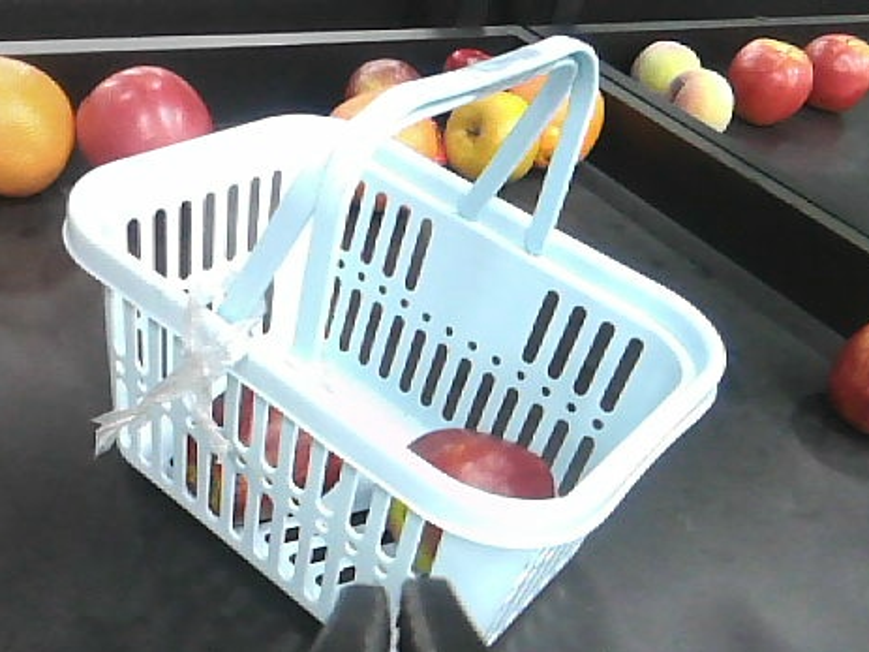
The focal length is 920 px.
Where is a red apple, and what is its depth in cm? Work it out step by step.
Pixel: (768, 74)
Edge pixels: (769, 38), (769, 123)
Span in pixels = 123 − 38 = 85 px
Physical span ≈ 9.6 cm
Depth = focal length × physical span / span in pixels = 920 × 9.6 / 85 = 103.9 cm
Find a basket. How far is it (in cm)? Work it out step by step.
Pixel: (515, 348)
Edge pixels: (121, 452), (677, 295)
Span in pixels = √((677 − 121)² + (452 − 295)²) = 578 px
Physical span ≈ 28.5 cm
Depth = focal length × physical span / span in pixels = 920 × 28.5 / 578 = 45.4 cm
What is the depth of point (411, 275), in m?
0.568
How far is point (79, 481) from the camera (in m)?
0.483
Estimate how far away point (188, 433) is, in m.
0.429
